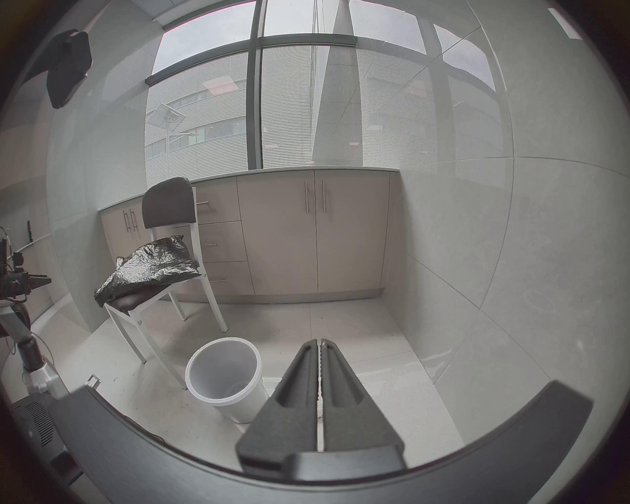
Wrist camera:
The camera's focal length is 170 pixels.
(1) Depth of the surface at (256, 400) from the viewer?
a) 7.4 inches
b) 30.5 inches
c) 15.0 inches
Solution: c)
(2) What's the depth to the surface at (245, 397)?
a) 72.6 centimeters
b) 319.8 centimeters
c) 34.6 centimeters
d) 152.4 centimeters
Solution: c)
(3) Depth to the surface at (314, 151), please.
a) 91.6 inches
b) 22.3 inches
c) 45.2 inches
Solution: c)
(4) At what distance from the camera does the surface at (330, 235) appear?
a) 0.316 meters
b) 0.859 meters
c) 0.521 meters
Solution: b)
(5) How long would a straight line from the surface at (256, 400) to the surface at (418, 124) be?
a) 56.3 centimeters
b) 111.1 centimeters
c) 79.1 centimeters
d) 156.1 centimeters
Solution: b)
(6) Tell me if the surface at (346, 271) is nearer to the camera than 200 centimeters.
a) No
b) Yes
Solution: b)
